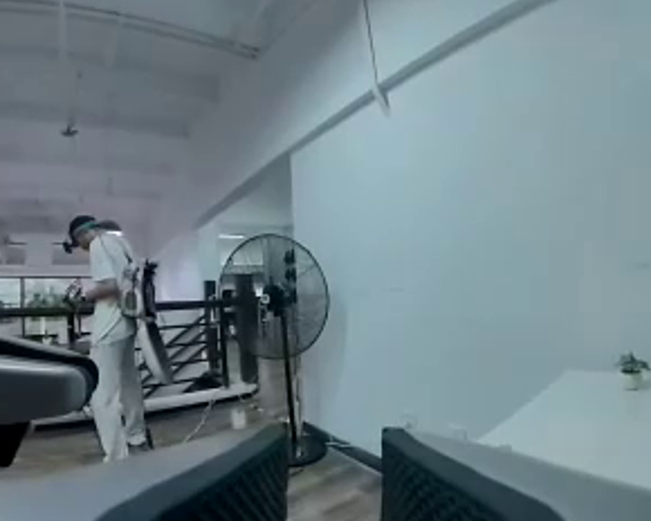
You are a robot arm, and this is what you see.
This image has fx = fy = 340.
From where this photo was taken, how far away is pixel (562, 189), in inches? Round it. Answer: 40 in
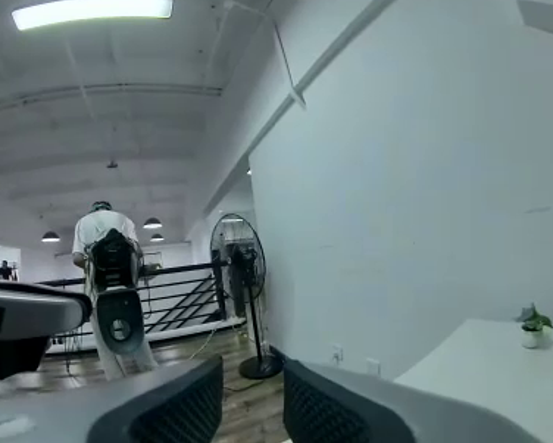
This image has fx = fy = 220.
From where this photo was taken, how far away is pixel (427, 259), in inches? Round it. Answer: 31 in
